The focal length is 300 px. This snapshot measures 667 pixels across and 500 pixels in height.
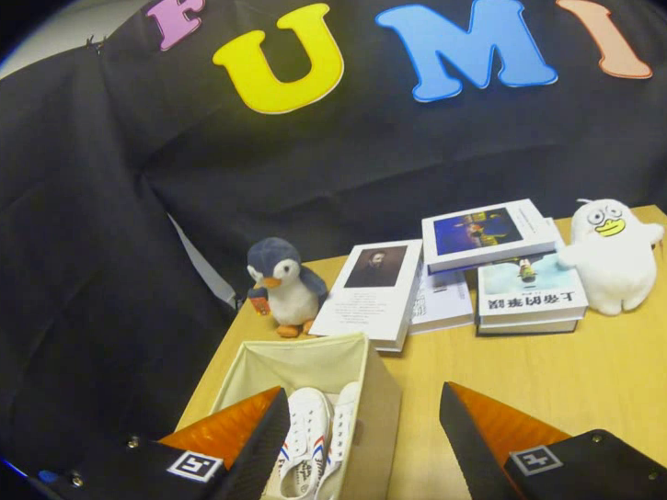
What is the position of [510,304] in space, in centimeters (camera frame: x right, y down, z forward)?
(25.8, 8.8, 38.2)

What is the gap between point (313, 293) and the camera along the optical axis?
0.595m

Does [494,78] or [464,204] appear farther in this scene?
[464,204]

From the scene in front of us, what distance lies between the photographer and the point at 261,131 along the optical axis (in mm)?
765

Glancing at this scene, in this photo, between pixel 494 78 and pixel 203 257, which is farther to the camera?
pixel 203 257

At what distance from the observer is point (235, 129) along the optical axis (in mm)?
772

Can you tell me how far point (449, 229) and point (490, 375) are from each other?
335mm

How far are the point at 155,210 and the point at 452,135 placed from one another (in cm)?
101.1

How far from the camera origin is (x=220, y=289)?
1.197 metres

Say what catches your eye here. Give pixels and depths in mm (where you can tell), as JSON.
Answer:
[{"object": "open storage box", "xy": [369, 446], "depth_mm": 255}, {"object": "table", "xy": [649, 373]}]

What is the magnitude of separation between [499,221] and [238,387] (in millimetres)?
565

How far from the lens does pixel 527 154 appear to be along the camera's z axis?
61.4cm

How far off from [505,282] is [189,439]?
18.76 inches

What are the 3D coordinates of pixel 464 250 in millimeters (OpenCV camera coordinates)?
(228, -2, 496)

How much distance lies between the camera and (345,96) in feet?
2.142

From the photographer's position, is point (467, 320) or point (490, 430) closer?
point (490, 430)

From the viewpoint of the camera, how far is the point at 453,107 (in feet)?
1.984

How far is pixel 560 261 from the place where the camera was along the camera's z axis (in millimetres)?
385
